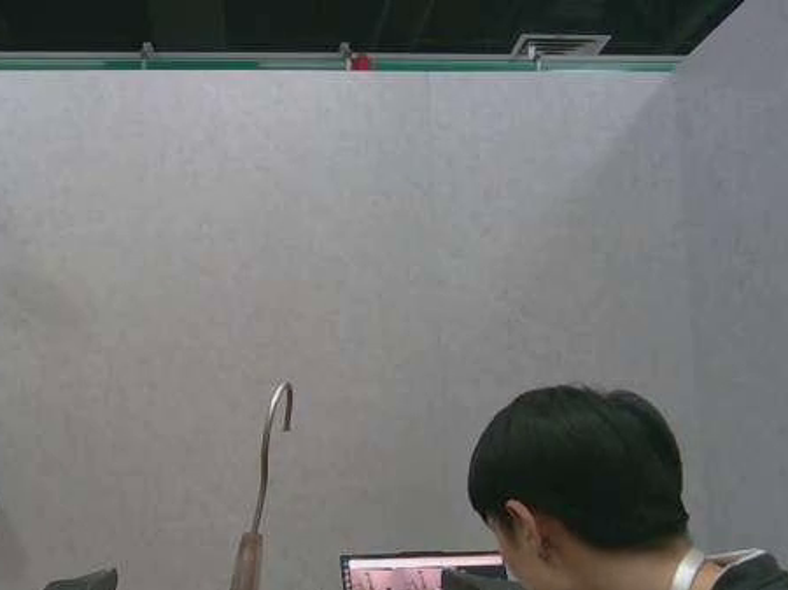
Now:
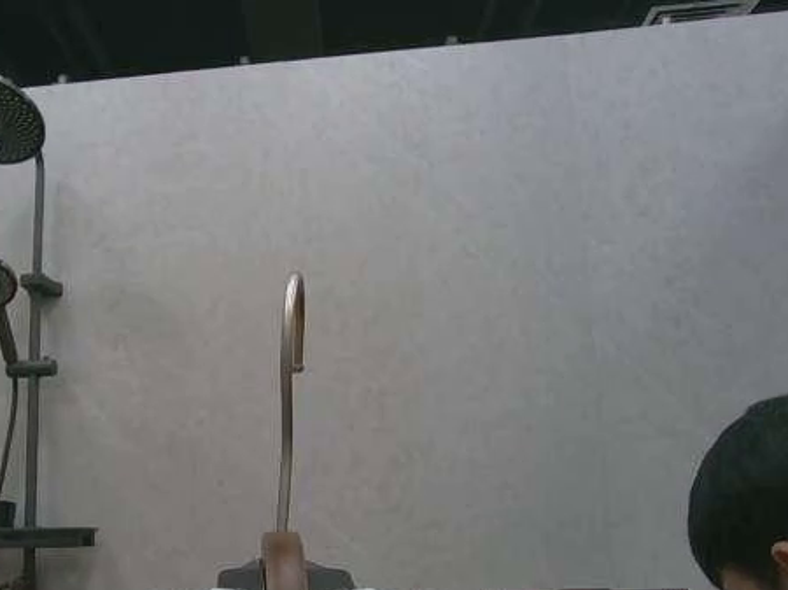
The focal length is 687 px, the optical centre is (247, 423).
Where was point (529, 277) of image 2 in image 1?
[390, 283]
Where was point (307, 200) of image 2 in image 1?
[199, 201]
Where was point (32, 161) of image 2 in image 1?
out of view
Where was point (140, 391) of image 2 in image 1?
[39, 371]
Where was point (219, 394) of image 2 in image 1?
[114, 377]
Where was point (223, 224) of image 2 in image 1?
[120, 219]
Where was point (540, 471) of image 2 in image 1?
[393, 452]
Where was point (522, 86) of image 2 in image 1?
[391, 113]
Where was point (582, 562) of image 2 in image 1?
[424, 530]
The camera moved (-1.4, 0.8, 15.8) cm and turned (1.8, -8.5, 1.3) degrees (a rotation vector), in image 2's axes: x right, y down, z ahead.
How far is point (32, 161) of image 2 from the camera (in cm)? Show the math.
Same point in image 1: out of view, so can't triangulate
Depth by eye ≈ 159.4 cm
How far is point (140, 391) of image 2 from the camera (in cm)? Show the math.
Same point in image 1: (39, 371)
Lens distortion: small
With the camera's turn undone = (39, 371) rotated by (-1.8, 8.5, -1.3) degrees = (146, 397)
Shift in x = 146 − 140 = 6 px, too small to triangulate
Depth by eye ≈ 149.0 cm
